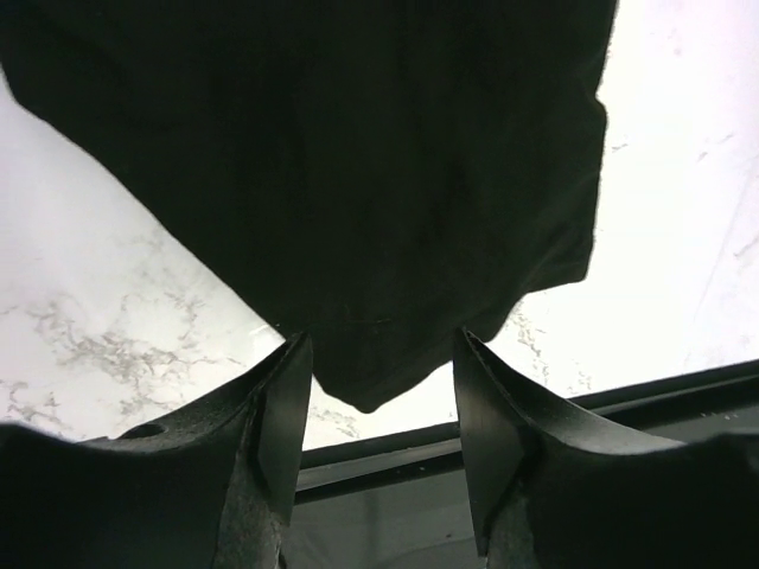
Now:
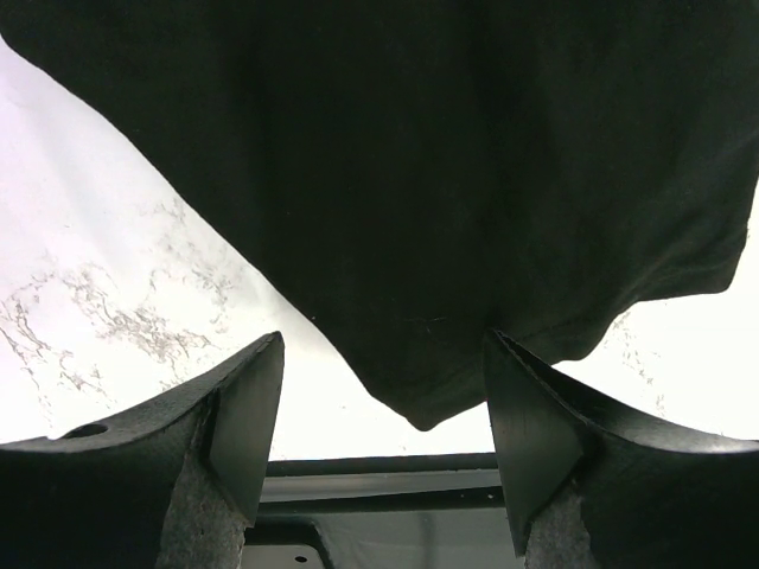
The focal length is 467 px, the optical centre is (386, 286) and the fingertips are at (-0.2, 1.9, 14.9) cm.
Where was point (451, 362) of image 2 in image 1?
[394, 357]
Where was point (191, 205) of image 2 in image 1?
[173, 235]
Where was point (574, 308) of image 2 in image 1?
[485, 303]
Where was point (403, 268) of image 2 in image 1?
[356, 279]
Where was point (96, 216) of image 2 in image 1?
[72, 248]
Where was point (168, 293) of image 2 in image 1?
[139, 315]
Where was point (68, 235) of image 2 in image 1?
[38, 267]
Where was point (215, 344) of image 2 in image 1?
[181, 359]
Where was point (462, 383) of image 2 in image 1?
[402, 373]
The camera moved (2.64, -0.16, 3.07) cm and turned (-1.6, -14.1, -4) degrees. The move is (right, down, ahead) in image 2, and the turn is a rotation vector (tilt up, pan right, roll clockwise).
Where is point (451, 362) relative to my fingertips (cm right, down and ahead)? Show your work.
Match in image 1: (394, 357)
Lens distortion: small
Without the rotation = (394, 357) rotated by (1.6, 14.1, 4) degrees = (507, 350)
Shift in x = 507 - 451 = 56 px
Pixels from centre = 507 - 386 = 121 px
Depth = (focal length * move right - pixels from centre * move ahead) / shift = (467 * 2.64 - 121 * 3.07) / 56 = (1232.88 - 371.47) / 56 = 861.41 / 56 = 15.4 cm
Right of the camera = (x - centre x) * depth / focal length = (451 - 386) * 15.4 / 467 = 2.1 cm
Down from the camera = (y - centre y) * depth / focal length = (362 - 286) * 15.4 / 467 = 2.5 cm
Offset = (right, down, depth) - fingertips = (2.1, 2.5, 15.4) - (-0.2, 1.9, 14.9) = (2.3, 0.6, 0.5) cm
If I closed now, would that point be between the fingertips? maybe
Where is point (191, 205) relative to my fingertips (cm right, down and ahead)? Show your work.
Match in image 1: (173, 235)
Lens distortion: small
Without the rotation = (173, 235) rotated by (1.6, 14.1, 4) degrees = (304, 216)
Shift in x = 304 - 191 = 113 px
Pixels from centre = 304 - 386 = -82 px
Depth = (focal length * move right - pixels from centre * move ahead) / shift = (467 * 2.64 - (-82) * 3.07) / 113 = (1232.88 - (-251.74)) / 113 = 1484.62 / 113 = 13.1 cm
Right of the camera = (x - centre x) * depth / focal length = (191 - 386) * 13.1 / 467 = -5.5 cm
Down from the camera = (y - centre y) * depth / focal length = (205 - 286) * 13.1 / 467 = -2.3 cm
Offset = (right, down, depth) - fingertips = (-5.5, -2.3, 13.1) - (-0.2, 1.9, 14.9) = (-5.3, -4.2, -1.8) cm
If I closed now, would that point be between the fingertips? no
